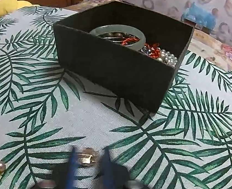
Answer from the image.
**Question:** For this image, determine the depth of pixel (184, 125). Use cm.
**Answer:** 15.8

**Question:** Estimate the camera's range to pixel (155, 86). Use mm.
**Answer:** 141

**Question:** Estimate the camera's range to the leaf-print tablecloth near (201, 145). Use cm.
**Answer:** 14.4

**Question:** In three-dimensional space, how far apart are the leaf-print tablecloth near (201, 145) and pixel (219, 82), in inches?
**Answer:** 4.9

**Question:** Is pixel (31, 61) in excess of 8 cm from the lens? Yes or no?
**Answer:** Yes

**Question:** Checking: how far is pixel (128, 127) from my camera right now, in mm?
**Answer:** 150

